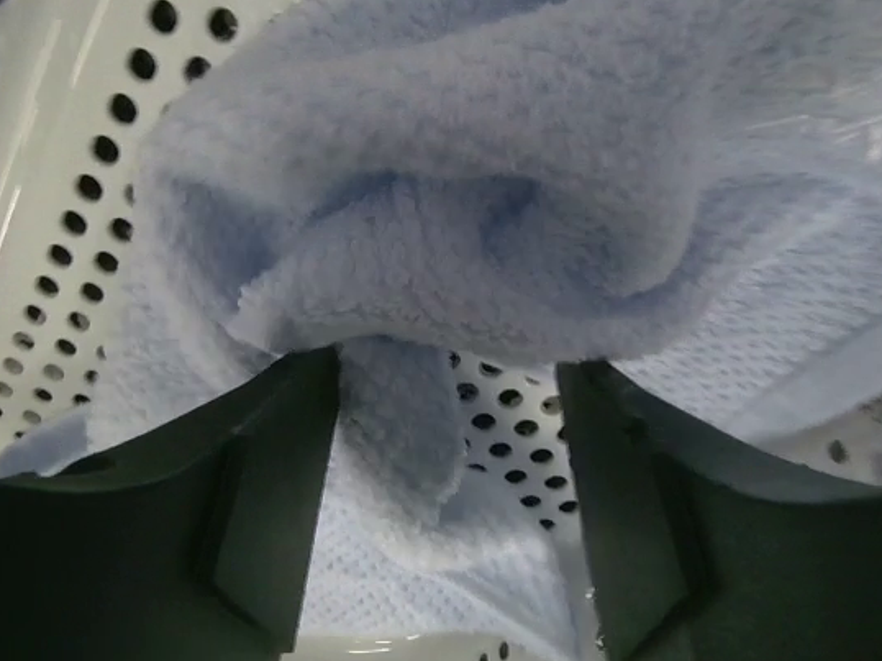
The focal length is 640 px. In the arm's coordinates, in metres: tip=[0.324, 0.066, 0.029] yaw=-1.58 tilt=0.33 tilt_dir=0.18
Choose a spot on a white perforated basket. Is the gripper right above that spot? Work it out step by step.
White perforated basket: pixel (45, 122)
Where the gripper would land: (448, 357)
Offset right in the picture ≈ -0.093 m
Offset up in the picture ≈ 0.048 m
Picture right, in the arm's axes = (cos(yaw), sin(yaw)) = (cos(-1.58), sin(-1.58)) = (-0.009, -1.000)
Picture up, in the arm's axes = (-sin(yaw), cos(yaw)) = (1.000, -0.009)
Move = offset right × picture right + offset up × picture up = -0.093 × (-0.009, -1.000) + 0.048 × (1.000, -0.009) = (0.049, 0.093) m
Target = tip + move = (0.324, 0.066) + (0.049, 0.093) = (0.373, 0.159) m
Distance to move = √(0.049² + 0.093²) = 0.105 m
Lined up (within 0.02 m)? 0.105 ≥ 0.02, so no
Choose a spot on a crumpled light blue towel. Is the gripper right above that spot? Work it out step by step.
Crumpled light blue towel: pixel (502, 169)
Where the gripper would land: (448, 357)
Offset right in the picture ≈ 0.010 m
Offset up in the picture ≈ 0.048 m
Picture right, in the arm's axes = (cos(yaw), sin(yaw)) = (cos(-1.58), sin(-1.58)) = (-0.009, -1.000)
Picture up, in the arm's axes = (-sin(yaw), cos(yaw)) = (1.000, -0.009)
Move = offset right × picture right + offset up × picture up = 0.010 × (-0.009, -1.000) + 0.048 × (1.000, -0.009) = (0.048, -0.010) m
Target = tip + move = (0.324, 0.066) + (0.048, -0.010) = (0.372, 0.056) m
Distance to move = √(0.048² + (-0.010)²) = 0.049 m
Lined up (within 0.02 m)? 0.049 ≥ 0.02, so no
